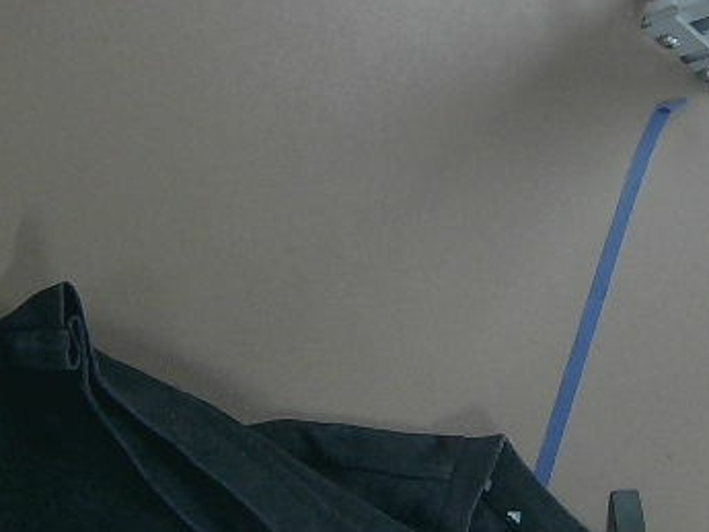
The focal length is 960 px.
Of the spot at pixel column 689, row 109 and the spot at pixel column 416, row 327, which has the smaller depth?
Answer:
the spot at pixel column 416, row 327
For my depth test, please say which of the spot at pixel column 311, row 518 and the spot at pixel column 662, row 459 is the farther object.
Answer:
the spot at pixel column 662, row 459
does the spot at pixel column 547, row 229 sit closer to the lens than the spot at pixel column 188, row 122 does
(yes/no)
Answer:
no
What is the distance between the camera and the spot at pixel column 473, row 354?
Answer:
41.1 centimeters
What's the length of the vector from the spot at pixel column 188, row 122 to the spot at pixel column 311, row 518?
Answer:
15.5 centimeters
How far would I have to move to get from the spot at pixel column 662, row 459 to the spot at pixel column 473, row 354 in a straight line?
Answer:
12.4 centimeters
